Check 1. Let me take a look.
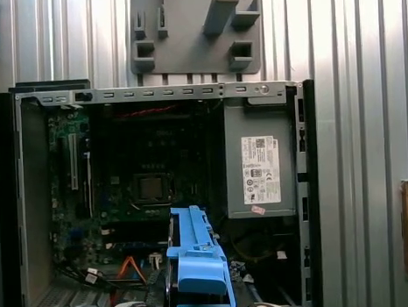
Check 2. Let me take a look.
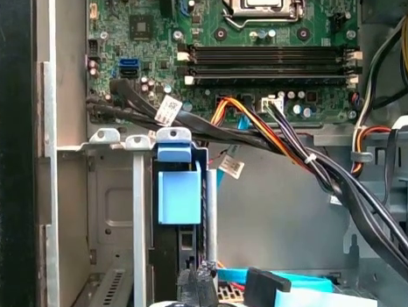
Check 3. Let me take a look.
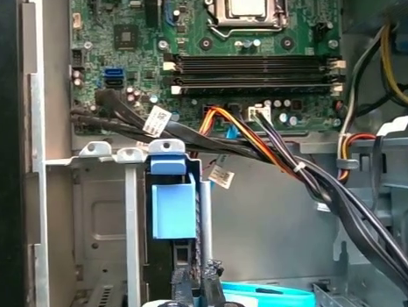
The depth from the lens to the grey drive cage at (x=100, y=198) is 30.9 centimetres.
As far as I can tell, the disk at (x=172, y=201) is 16.6 centimetres from the camera.
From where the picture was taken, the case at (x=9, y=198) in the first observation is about 36.5 centimetres away.
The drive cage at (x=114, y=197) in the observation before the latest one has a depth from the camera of 31.9 centimetres.
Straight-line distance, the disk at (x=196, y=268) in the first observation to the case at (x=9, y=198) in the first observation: 32.6 centimetres.
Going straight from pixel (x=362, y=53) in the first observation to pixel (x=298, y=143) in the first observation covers 28.0 centimetres.
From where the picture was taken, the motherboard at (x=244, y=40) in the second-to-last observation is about 31.2 centimetres away.
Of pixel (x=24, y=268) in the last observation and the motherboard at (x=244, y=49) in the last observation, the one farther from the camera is the motherboard at (x=244, y=49) in the last observation.
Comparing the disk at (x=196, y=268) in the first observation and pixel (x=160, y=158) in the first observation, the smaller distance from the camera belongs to the disk at (x=196, y=268) in the first observation.
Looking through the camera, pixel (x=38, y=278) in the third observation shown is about 14.7 centimetres away.
